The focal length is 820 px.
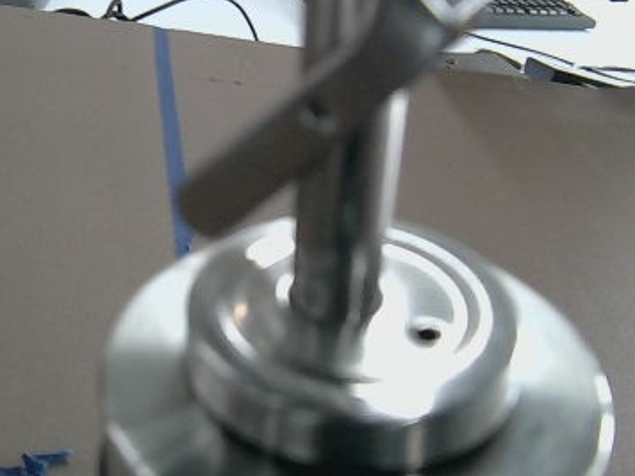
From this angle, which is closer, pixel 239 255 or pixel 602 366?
pixel 239 255

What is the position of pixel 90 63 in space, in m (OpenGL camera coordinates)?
(-0.145, 0.112, -0.517)

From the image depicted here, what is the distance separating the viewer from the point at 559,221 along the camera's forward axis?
49.8cm

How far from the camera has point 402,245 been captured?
0.142 meters

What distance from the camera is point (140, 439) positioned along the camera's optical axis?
122mm

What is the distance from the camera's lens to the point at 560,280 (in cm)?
44.3

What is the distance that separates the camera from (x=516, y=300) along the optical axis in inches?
5.66

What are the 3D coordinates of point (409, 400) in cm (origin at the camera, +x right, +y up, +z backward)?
(1.3, -2.3, -11.6)

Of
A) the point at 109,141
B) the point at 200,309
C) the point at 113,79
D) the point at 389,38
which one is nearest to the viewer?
the point at 389,38

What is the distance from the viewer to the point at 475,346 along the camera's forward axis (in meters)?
0.126

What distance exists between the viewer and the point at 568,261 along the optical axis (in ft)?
1.518

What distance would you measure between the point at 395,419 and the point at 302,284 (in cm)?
2.5

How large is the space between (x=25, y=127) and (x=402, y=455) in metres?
0.371

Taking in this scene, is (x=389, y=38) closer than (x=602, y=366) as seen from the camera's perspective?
Yes

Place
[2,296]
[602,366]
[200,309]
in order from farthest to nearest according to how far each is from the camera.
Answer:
[602,366] → [2,296] → [200,309]

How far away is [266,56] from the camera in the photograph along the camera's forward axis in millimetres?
599

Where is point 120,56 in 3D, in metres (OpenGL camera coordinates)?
(-0.130, 0.120, -0.538)

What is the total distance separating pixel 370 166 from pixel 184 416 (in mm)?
47

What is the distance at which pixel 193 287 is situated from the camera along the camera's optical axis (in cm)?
13.6

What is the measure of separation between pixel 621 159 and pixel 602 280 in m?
0.174

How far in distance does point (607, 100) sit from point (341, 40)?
633mm

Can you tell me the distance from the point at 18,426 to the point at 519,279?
26.5cm
